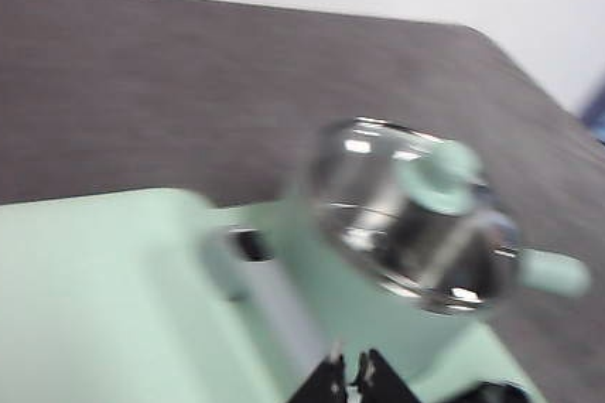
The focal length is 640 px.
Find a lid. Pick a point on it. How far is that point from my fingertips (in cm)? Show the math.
Where the fingertips would meet: at (357, 372), depth ~ 12.3 cm
Lid: at (403, 202), depth ~ 39.1 cm
Ahead = object depth - fingertip depth = 39.1 - 12.3 = 26.8 cm
Right of the fingertips ~ 3.0 cm
Down from the fingertips ~ -3.9 cm
Distance = sqrt(ahead**2 + right**2 + down**2) = sqrt(26.8**2 + 3.0**2 + (-3.9)**2) = 27.2 cm
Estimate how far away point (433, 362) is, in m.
0.41
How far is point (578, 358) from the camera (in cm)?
60.7
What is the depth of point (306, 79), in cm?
75.3
